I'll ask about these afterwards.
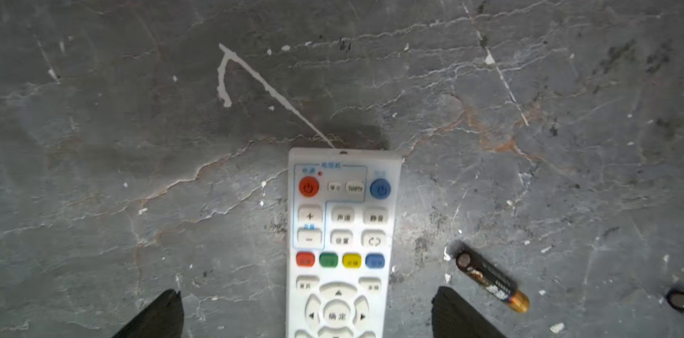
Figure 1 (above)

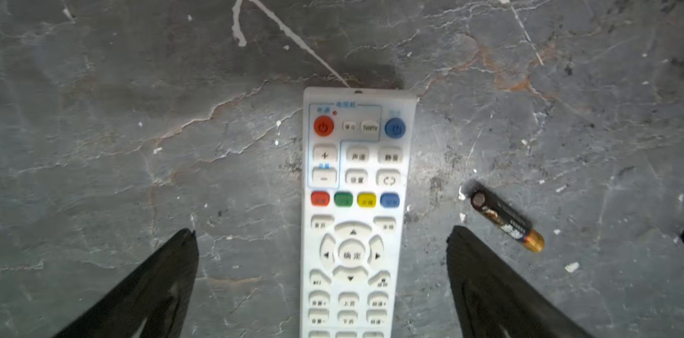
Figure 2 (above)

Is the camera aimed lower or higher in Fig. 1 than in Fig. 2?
Higher
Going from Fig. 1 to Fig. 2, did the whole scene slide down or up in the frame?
Up
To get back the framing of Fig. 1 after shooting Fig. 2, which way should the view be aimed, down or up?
Up
